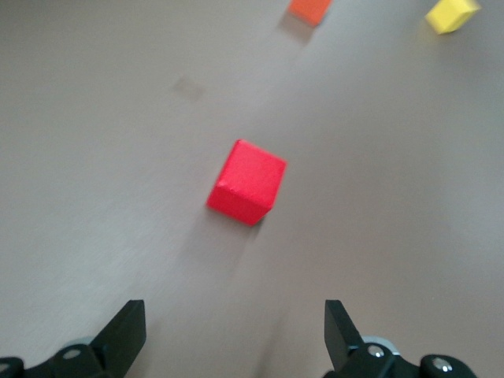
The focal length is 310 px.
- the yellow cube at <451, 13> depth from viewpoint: 55.9 centimetres.
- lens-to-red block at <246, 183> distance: 24.5 centimetres.
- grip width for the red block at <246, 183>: 5.0 centimetres.
